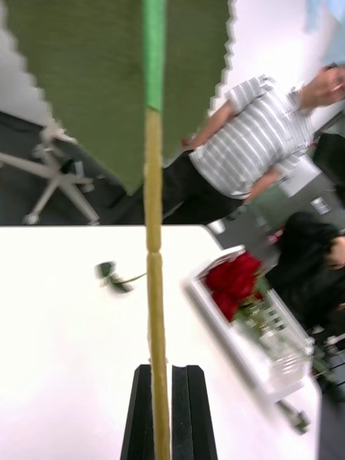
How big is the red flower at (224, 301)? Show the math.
Real size: about 6.9 cm
Endpoints: (218, 292), (234, 314)
Apparent size = sqrt((234 - 218)^2 + (314 - 292)^2) = 27 px
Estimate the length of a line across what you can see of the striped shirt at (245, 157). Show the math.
Real size: about 49.9 cm
Endpoints: (224, 194), (284, 92)
Apparent size = sqrt((284 - 224)^2 + (194 - 92)^2) = 118 px
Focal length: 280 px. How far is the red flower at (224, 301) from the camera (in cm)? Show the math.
Distance = focal length * real size / apparent size = 280 * 6.9 / 27 = 71.6 cm
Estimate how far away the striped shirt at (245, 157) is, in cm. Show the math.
Distance = focal length * real size / apparent size = 280 * 49.9 / 118 = 118.4 cm
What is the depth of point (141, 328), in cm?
54.2
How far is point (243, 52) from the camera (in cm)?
275.0
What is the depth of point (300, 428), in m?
0.710
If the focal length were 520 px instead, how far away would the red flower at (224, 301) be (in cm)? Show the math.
Distance = focal length * real size / apparent size = 520 * 6.9 / 27 = 132.9 cm
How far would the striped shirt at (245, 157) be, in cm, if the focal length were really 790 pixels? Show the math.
Distance = focal length * real size / apparent size = 790 * 49.9 / 118 = 334.1 cm
